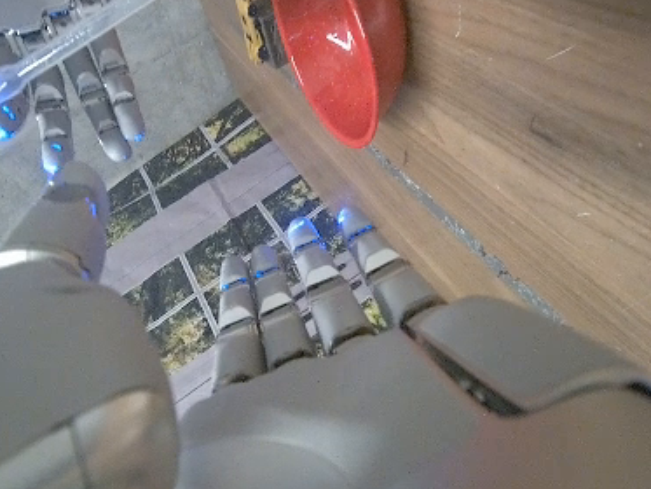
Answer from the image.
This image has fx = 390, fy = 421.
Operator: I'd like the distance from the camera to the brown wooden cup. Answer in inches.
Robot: Brown wooden cup not visible
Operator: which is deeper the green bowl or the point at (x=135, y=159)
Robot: Green bowl not visible
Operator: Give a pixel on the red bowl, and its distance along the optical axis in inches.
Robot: (x=337, y=37), 14.9 in
